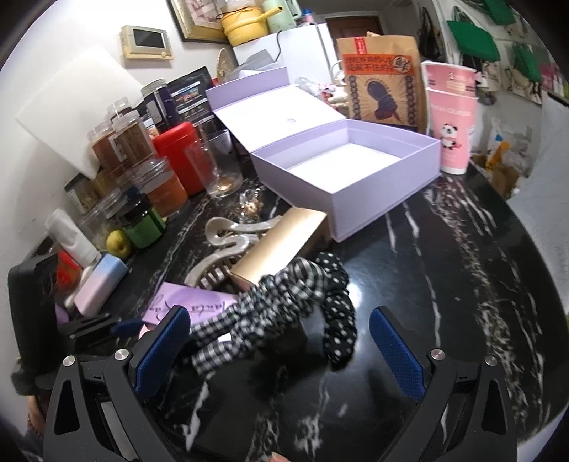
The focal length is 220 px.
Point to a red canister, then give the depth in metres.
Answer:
[177,156], 0.379 metres

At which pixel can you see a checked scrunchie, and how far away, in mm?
(255, 312), 122 mm

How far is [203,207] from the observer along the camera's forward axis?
38.8 cm

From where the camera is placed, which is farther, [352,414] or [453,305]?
[453,305]

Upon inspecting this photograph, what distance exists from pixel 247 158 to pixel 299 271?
472 millimetres

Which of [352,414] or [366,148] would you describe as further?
[366,148]

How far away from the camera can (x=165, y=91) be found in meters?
0.321

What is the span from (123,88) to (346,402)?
0.720 meters

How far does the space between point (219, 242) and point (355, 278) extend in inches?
5.77

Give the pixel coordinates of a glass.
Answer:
(217,167)

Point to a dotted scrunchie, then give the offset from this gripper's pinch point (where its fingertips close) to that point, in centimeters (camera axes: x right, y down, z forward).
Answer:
[337,320], offset (3.8, 1.7, 1.1)

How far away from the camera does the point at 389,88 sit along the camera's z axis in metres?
0.291

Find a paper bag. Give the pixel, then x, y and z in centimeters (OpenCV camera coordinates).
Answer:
(381,85), at (18.7, -29.3, 29.7)

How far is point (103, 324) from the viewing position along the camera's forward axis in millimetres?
160

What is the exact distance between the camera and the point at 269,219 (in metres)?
0.297

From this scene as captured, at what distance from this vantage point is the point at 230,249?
21.7 cm

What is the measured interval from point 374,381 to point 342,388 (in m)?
0.023

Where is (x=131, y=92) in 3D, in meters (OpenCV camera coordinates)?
(-0.393, -0.397, 0.373)

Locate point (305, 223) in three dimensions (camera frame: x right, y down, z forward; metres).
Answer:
(0.024, -0.018, 0.204)

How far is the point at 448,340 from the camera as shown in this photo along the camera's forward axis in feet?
0.386

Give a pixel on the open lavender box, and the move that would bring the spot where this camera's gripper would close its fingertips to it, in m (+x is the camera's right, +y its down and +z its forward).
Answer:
(384,199), offset (0.118, -0.086, 0.098)

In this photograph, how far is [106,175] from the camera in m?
0.324

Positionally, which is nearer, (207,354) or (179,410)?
(207,354)
